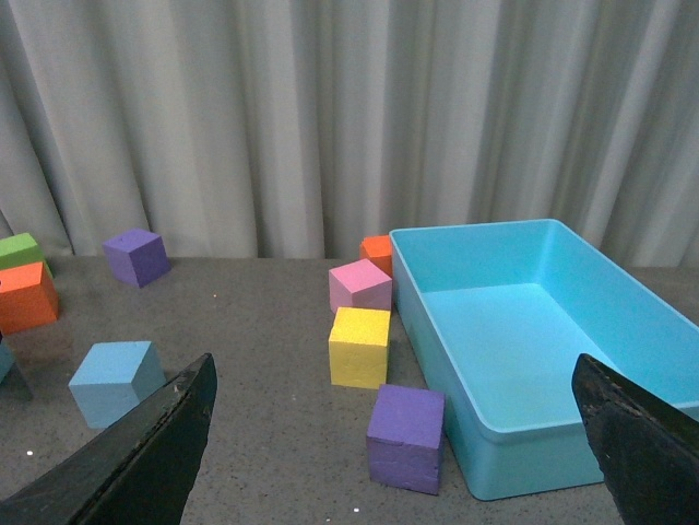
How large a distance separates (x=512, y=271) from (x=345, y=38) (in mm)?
402

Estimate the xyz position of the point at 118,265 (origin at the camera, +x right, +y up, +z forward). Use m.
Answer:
(-0.342, 0.004, 0.639)

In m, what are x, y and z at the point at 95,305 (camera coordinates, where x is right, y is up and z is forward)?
(-0.355, -0.053, 0.603)

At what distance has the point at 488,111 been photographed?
23.58 inches

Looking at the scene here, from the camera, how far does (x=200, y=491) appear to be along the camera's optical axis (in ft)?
1.206

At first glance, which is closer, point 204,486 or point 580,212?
point 204,486

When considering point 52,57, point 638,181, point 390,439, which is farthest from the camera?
point 638,181

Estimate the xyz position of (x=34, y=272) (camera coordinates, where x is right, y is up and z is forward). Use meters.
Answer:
(-0.412, -0.007, 0.562)

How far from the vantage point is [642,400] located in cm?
8.1

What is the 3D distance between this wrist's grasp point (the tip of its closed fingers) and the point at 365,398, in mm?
372

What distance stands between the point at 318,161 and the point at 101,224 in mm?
358

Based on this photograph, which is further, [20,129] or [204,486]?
[20,129]

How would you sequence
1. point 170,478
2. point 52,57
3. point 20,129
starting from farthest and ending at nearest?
point 20,129
point 52,57
point 170,478

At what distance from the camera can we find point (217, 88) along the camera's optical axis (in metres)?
0.585

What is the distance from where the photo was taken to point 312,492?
0.365 metres

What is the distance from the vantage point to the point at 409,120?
65.5 cm

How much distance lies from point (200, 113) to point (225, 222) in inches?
6.62

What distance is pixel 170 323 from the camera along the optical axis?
1.861 ft

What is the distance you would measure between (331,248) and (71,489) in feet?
2.295

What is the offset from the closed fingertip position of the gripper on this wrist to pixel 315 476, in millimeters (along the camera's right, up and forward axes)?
(-38, -159, 278)

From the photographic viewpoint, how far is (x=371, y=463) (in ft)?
1.180

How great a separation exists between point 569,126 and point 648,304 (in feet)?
0.952

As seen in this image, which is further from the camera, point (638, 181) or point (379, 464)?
point (638, 181)

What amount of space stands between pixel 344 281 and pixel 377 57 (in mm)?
301

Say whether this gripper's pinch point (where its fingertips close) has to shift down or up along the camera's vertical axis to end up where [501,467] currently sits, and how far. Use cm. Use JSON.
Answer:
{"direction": "down", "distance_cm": 12.7}

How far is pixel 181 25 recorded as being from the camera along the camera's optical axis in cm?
53.4

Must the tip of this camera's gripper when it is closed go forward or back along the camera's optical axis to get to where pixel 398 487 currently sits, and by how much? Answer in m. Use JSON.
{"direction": "forward", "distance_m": 0.265}
